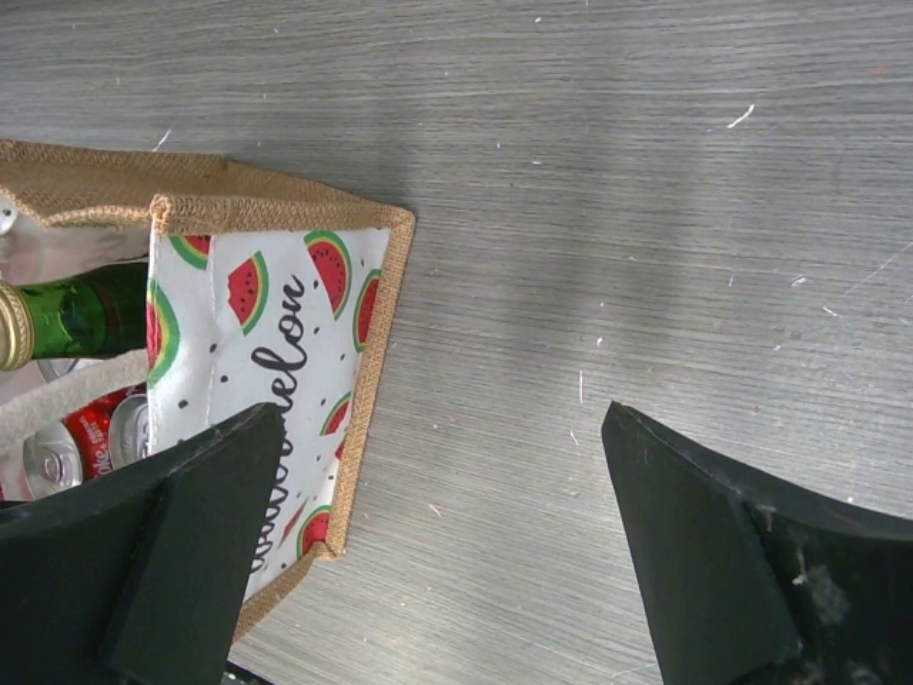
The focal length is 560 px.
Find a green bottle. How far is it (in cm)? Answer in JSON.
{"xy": [79, 317], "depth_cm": 19.3}
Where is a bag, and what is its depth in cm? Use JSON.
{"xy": [271, 343], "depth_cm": 23.4}
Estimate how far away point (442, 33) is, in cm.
27.7
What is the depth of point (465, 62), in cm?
27.5
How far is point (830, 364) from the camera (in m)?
0.232
